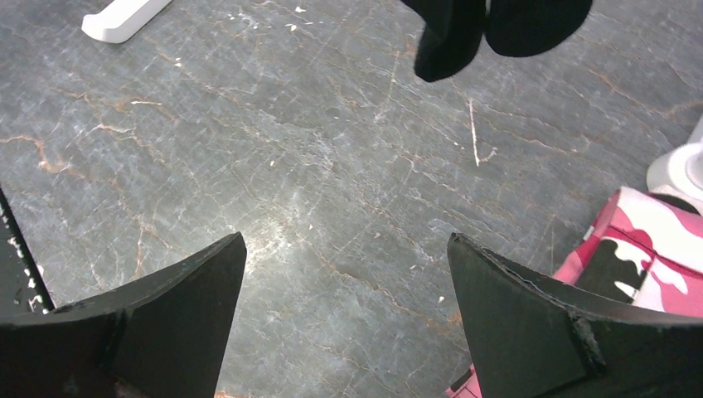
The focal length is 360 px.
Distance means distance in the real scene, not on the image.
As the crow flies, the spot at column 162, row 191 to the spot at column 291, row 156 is 12.6 cm.
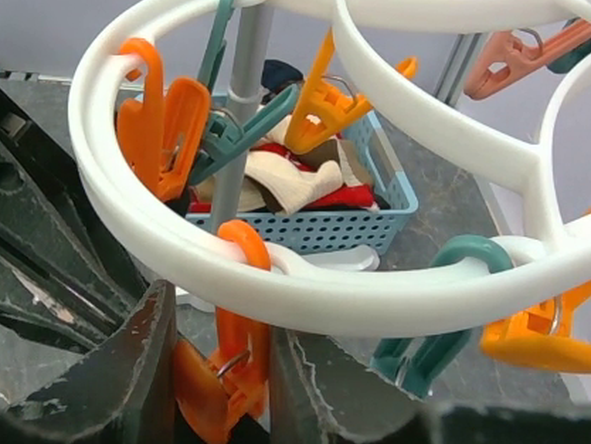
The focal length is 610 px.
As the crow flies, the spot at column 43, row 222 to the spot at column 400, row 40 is 86.6 cm.
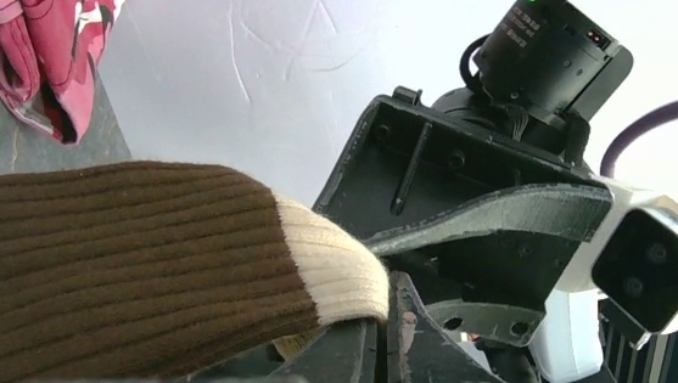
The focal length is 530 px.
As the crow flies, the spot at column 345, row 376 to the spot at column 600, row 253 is 19.1 cm.
